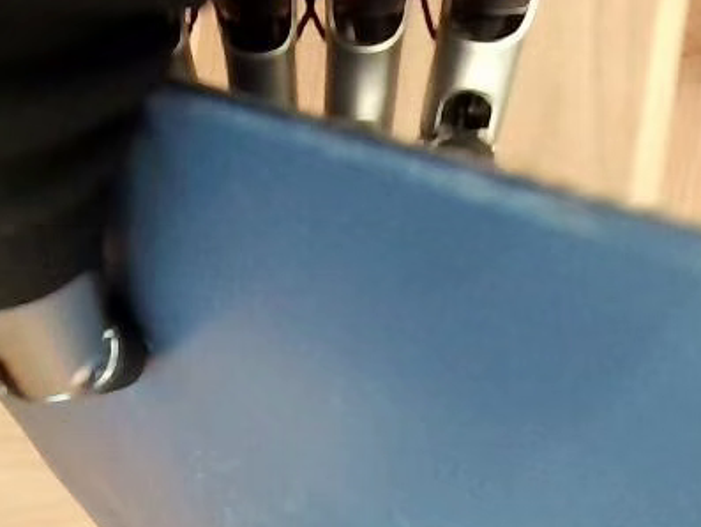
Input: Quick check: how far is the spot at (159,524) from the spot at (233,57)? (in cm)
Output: 10.9 centimeters
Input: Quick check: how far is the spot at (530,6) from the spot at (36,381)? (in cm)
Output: 11.1 centimeters
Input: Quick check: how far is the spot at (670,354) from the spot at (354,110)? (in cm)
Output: 9.7 centimeters
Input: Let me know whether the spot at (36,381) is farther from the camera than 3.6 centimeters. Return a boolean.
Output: True
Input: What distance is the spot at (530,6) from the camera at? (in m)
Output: 0.117 meters
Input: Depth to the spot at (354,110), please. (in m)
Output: 0.133 meters
